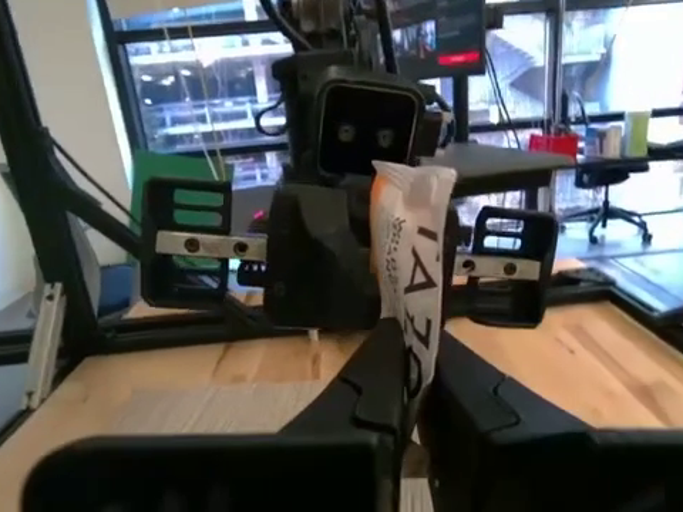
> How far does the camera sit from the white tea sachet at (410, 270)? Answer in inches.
I'd estimate 3.7 in.
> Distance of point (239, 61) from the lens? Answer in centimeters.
319.9 cm.
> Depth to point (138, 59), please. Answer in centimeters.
I'd say 317.9 cm.
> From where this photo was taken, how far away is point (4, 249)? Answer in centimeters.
Depth: 286.2 cm.
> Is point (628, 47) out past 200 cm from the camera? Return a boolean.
true
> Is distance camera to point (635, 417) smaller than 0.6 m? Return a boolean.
true
